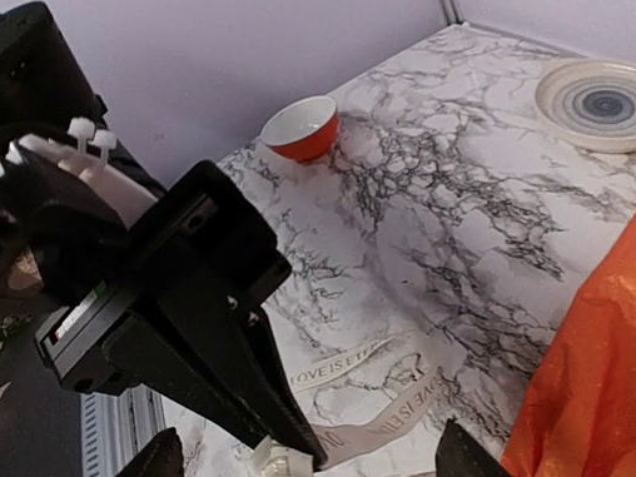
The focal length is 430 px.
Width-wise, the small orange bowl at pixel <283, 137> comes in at 101mm.
